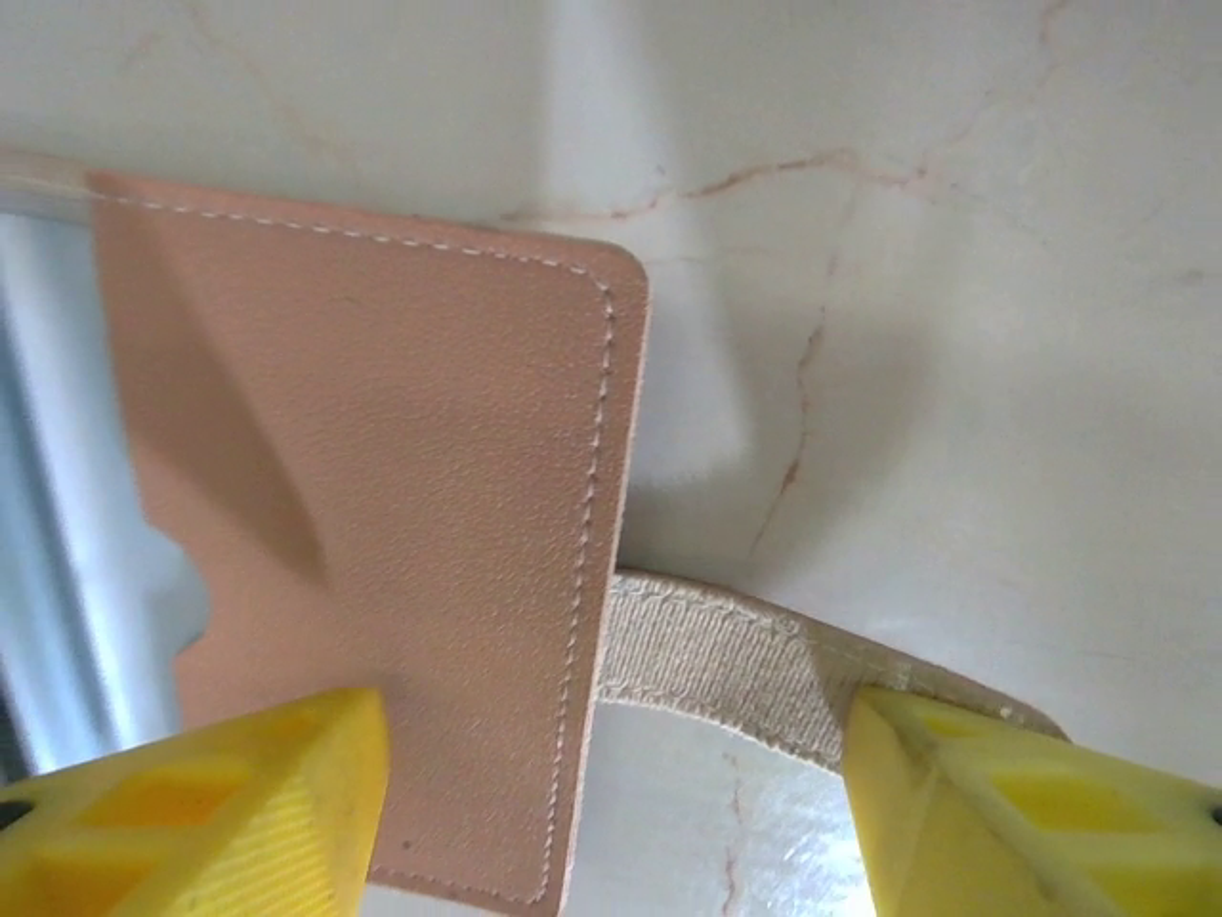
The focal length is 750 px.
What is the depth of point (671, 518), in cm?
9.4
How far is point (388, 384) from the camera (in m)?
0.080
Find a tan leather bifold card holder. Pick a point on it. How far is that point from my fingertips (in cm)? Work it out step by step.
Where the fingertips would meet: at (618, 727), depth ~ 9.4 cm
Tan leather bifold card holder: at (379, 405), depth ~ 8.1 cm
Ahead = object depth - fingertip depth = 8.1 - 9.4 = -1.3 cm
Right of the fingertips ~ -2.6 cm
Down from the fingertips ~ -3.9 cm
Straight-line distance = sqrt(ahead**2 + right**2 + down**2) = sqrt((-1.3)**2 + (-2.6)**2 + (-3.9)**2) = 4.9 cm
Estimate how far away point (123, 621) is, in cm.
10.5
